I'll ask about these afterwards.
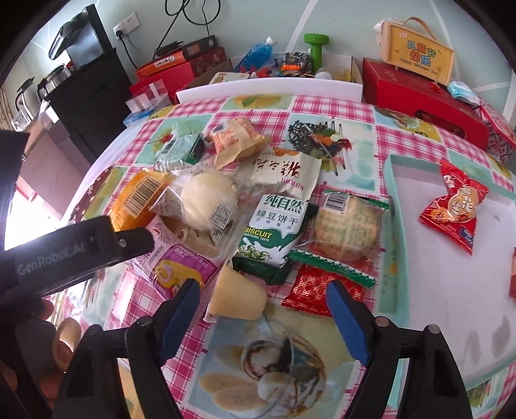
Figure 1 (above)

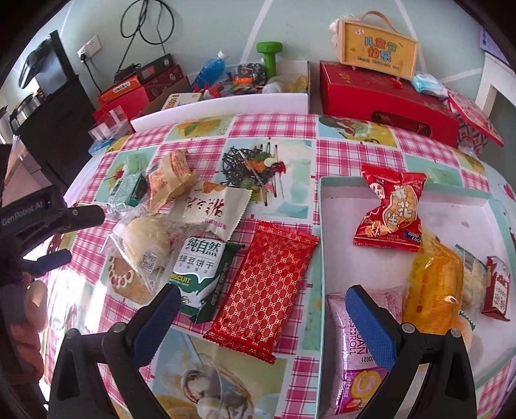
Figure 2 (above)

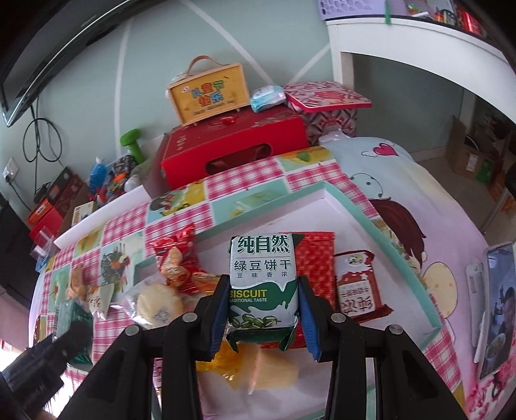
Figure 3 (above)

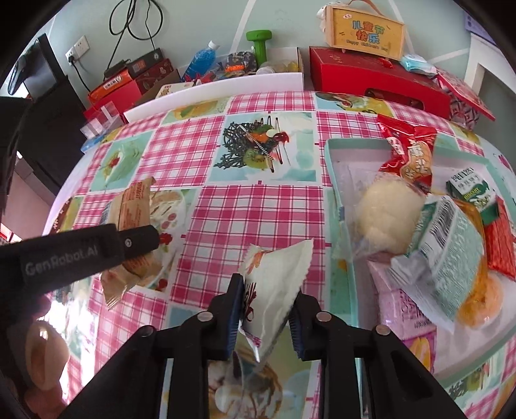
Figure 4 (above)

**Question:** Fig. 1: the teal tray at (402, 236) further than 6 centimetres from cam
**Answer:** Yes.

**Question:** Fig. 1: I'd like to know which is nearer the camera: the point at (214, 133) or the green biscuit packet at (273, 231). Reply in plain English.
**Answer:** Looks like the green biscuit packet at (273, 231).

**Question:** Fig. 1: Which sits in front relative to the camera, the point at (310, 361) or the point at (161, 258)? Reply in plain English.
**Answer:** I'd say the point at (310, 361).

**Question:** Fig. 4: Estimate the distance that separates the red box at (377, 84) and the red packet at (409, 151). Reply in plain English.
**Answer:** That's roughly 27.8 centimetres.

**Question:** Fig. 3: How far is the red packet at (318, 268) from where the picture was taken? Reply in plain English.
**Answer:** Roughly 17.4 centimetres.

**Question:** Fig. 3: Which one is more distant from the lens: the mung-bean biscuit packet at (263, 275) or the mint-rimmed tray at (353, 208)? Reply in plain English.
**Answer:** It would be the mint-rimmed tray.

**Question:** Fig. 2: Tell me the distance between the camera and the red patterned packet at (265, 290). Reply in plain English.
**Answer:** About 15.5 centimetres from the camera.

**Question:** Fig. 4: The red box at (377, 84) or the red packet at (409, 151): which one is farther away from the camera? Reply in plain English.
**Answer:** the red box

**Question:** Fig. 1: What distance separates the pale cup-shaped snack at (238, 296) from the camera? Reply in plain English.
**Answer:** Close to 12.5 centimetres.

